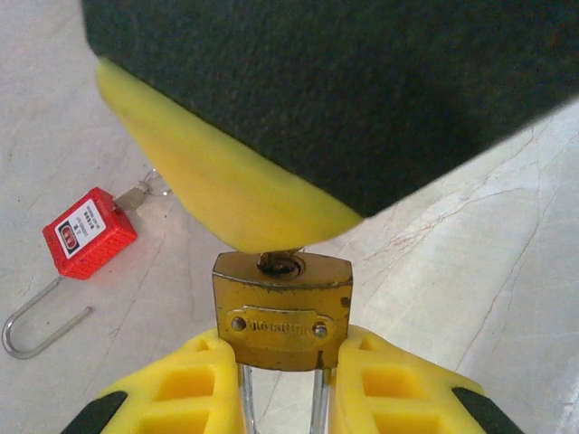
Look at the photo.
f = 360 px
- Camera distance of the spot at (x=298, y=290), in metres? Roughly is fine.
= 0.07
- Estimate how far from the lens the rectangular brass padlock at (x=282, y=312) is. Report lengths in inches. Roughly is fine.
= 3
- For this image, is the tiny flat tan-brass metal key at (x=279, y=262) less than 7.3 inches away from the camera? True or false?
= True.
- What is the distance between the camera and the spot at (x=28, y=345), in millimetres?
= 218
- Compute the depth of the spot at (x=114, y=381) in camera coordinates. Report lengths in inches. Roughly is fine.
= 8
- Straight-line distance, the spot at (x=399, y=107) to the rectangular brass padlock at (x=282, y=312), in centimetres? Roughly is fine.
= 5
